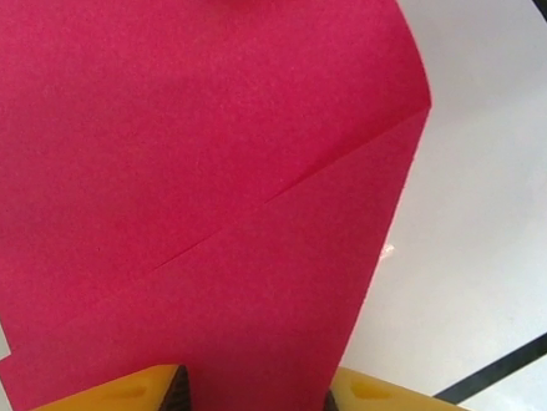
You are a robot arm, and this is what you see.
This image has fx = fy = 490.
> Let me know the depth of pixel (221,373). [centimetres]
9.8
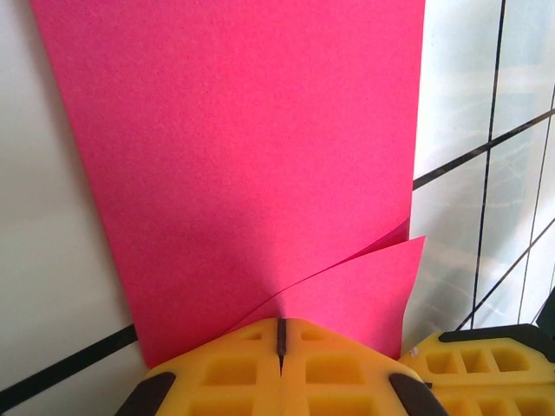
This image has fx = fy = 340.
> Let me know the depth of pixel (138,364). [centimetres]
7.0
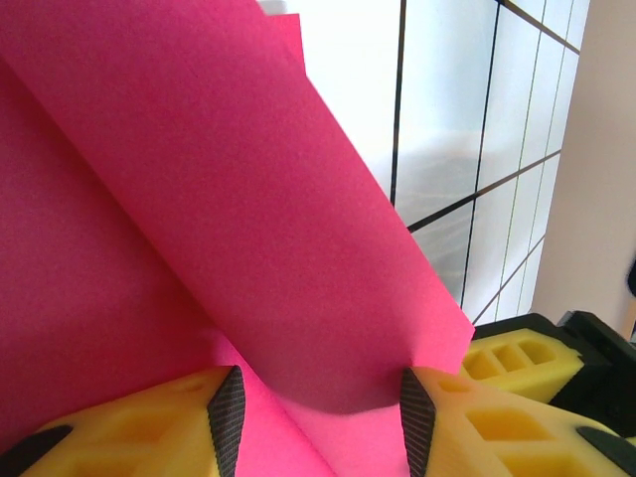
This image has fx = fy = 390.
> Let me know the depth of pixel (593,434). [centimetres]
6.1
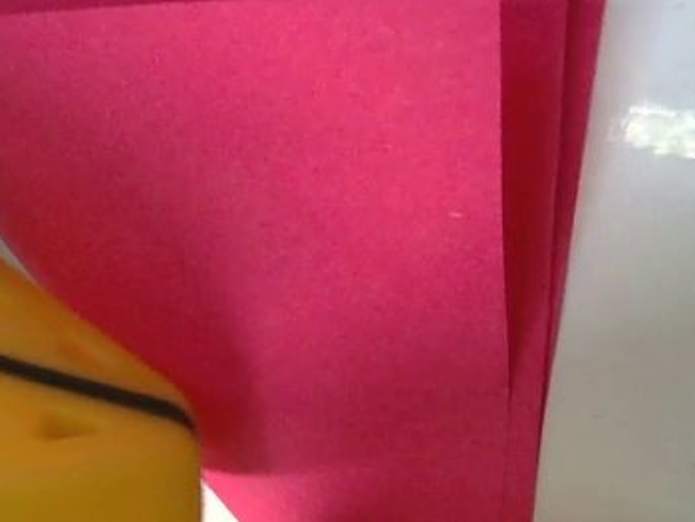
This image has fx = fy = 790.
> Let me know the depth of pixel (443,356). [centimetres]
7.3
